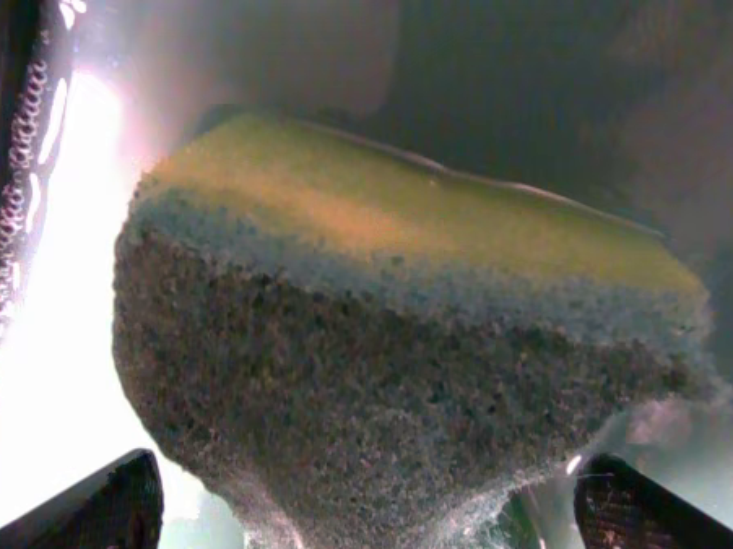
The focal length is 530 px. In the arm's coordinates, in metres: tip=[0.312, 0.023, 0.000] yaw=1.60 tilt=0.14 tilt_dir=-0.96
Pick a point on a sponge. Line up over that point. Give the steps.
Sponge: at (395, 322)
Going straight down, the gripper lands at: (364, 479)
Gap right in the picture ≈ 0.005 m
Gap up in the picture ≈ 0.043 m
Picture right, in the arm's axes = (cos(yaw), sin(yaw)) = (cos(1.60), sin(1.60)) = (-0.029, 1.000)
Picture up, in the arm's axes = (-sin(yaw), cos(yaw)) = (-1.000, -0.029)
Move = gap right × picture right + gap up × picture up = 0.005 × (-0.029, 1.000) + 0.043 × (-1.000, -0.029) = (-0.043, 0.004) m
Goal = tip + move = (0.312, 0.023) + (-0.043, 0.004) = (0.269, 0.027) m
Length of the move = √((-0.043)² + 0.004²) = 0.043 m
Lined up before moving (within 0.02 m)? 0.043 ≥ 0.02, so no
